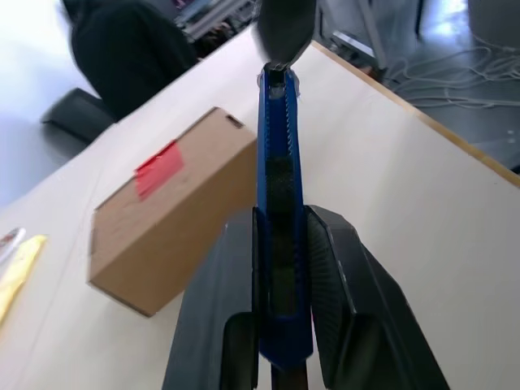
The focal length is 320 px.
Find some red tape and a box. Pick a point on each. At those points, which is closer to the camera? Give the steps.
Red tape: pixel (166, 162), depth ≈ 27.7 cm
Box: pixel (158, 227), depth ≈ 22.5 cm
Depths: 22.5 < 27.7
Answer: box
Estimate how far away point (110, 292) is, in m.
0.227
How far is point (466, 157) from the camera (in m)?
0.183
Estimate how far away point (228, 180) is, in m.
0.227
